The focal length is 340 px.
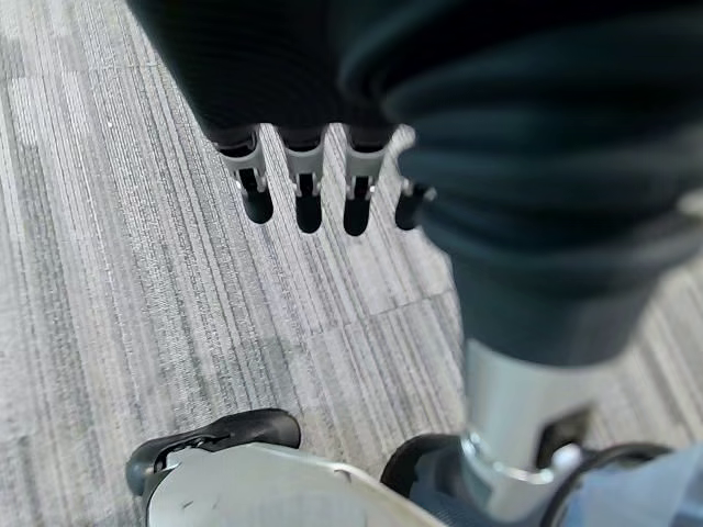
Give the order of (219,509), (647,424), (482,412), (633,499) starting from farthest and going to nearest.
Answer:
(647,424) → (633,499) → (219,509) → (482,412)

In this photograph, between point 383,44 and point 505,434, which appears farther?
point 505,434

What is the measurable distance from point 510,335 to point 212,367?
408 mm

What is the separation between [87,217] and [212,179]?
0.491 ft

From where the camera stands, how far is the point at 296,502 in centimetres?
12.6

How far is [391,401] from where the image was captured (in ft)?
1.46

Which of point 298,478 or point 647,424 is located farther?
point 647,424

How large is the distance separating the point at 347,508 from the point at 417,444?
0.33 m

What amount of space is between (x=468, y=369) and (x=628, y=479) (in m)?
0.19

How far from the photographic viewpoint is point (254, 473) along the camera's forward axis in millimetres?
148

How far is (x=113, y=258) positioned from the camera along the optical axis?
40.7 centimetres

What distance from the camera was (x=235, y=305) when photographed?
430mm

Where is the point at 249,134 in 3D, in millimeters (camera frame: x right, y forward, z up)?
(-39, 125, 54)

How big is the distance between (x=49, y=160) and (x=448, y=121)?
0.55m

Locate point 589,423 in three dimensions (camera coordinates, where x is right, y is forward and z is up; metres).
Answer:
(0.333, 0.497, -0.201)

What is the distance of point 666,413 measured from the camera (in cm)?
53.7

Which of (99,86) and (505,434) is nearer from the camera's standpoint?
(505,434)

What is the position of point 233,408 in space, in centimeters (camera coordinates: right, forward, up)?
(-14.6, 40.3, -14.7)

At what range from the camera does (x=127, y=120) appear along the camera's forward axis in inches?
17.82

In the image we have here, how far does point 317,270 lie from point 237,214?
129mm

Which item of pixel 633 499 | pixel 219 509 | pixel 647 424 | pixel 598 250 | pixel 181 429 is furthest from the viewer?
pixel 647 424

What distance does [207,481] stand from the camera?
0.507 ft

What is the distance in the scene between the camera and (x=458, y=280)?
0.07m
